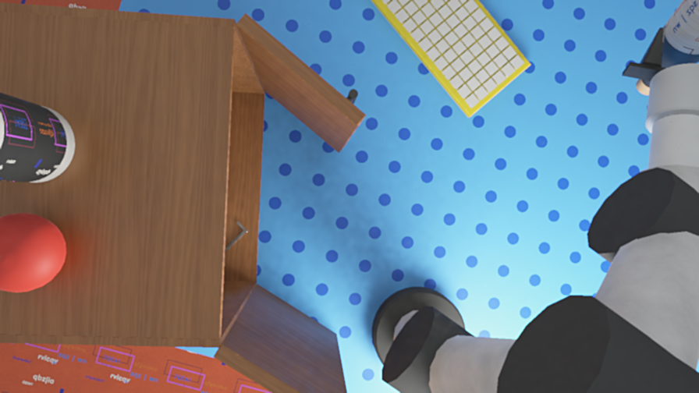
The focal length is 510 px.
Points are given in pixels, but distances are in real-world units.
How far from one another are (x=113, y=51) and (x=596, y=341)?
457 millimetres

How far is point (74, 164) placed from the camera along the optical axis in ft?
1.52

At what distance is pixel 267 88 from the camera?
73.1 cm

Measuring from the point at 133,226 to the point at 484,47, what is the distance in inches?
23.23

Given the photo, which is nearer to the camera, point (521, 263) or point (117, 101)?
point (117, 101)

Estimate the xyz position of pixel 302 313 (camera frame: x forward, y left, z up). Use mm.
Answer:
(786, 72, -180)

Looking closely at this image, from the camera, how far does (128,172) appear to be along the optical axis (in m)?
0.47

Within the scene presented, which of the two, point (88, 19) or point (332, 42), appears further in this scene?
point (332, 42)

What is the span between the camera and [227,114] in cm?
47.4

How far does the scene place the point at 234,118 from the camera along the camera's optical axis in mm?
783

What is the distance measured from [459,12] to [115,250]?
0.61 m

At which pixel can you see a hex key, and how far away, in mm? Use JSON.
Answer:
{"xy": [237, 236], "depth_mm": 779}

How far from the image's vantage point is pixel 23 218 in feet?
1.37

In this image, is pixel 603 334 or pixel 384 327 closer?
pixel 603 334

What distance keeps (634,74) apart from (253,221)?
54.9 centimetres

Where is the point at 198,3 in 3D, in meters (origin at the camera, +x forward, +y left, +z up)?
(0.786, 0.232, 0.297)

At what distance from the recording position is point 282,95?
68.0cm

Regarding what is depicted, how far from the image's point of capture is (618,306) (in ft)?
1.31
